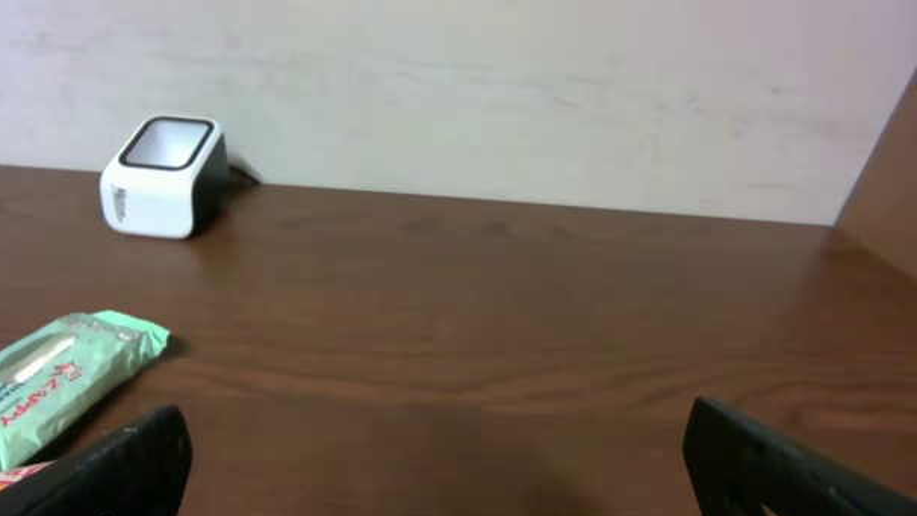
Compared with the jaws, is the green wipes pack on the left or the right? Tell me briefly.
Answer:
Left.
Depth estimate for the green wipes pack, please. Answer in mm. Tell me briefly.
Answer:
Roughly 264 mm from the viewpoint.
